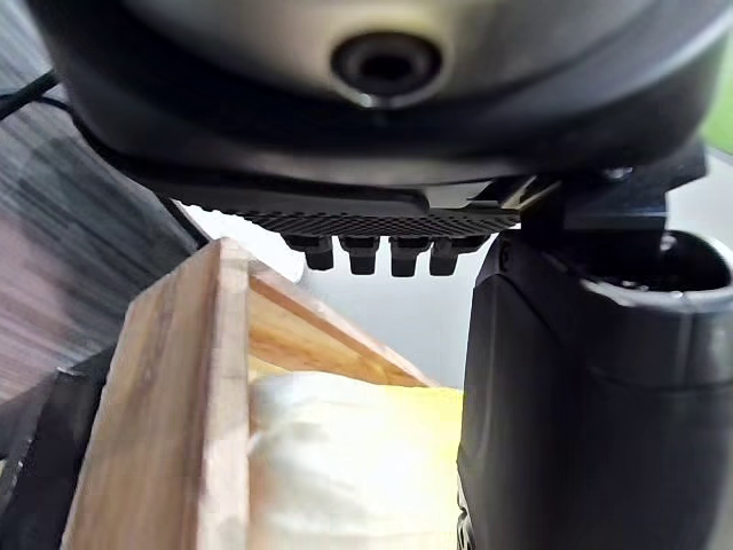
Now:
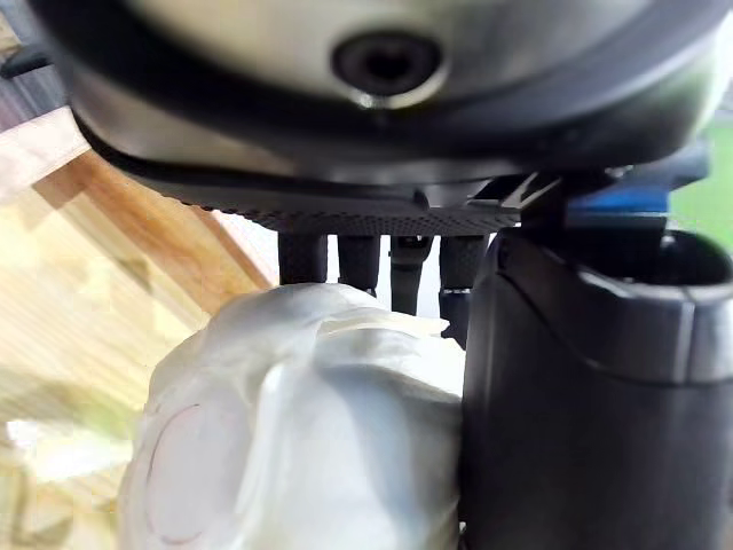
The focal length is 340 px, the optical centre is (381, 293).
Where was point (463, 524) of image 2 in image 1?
out of view
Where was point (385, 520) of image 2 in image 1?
out of view
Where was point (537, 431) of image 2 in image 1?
on the gripper
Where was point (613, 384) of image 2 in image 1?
on the gripper
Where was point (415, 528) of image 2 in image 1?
out of view
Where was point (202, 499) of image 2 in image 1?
out of view
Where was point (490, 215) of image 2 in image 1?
on the gripper
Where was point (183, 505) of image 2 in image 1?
out of view
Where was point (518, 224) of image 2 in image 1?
on the gripper
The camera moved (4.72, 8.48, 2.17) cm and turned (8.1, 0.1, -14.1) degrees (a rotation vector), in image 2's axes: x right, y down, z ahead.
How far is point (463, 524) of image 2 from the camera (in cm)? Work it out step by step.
In image 1: out of view, so can't triangulate
Depth ≈ 6.8 cm
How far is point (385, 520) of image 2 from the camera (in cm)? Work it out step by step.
In image 1: out of view, so can't triangulate
Depth ≈ 6.1 cm
